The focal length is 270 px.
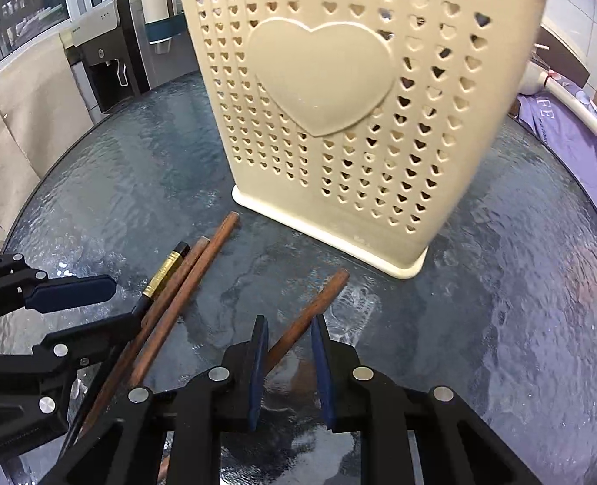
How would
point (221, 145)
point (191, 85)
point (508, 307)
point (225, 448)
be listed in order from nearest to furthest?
point (225, 448) → point (508, 307) → point (221, 145) → point (191, 85)

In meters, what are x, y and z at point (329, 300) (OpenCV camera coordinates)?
(0.016, 0.030, 0.136)

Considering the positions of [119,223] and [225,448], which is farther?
[119,223]

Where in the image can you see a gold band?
[162, 272]

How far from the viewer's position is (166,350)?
119 millimetres

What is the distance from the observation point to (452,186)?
8.8 centimetres

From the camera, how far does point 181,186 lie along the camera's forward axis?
193mm

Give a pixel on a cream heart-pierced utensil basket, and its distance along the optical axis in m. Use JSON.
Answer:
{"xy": [332, 103], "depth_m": 0.089}

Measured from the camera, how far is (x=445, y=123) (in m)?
0.070

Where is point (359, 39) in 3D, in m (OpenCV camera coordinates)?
(0.020, -0.063, 0.064)

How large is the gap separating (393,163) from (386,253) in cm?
5.7

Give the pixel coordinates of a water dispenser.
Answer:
[106,61]

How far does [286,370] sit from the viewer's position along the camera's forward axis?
115mm

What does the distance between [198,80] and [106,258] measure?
1.111 feet

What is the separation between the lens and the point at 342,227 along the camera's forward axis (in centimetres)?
14.4

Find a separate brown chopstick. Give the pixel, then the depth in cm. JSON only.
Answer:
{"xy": [319, 295], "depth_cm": 13.8}

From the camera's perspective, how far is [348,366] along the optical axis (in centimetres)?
8.3

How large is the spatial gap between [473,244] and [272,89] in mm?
159

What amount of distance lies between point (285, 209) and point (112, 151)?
0.233 m

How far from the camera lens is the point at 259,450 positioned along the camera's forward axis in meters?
0.092

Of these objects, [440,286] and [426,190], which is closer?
[426,190]
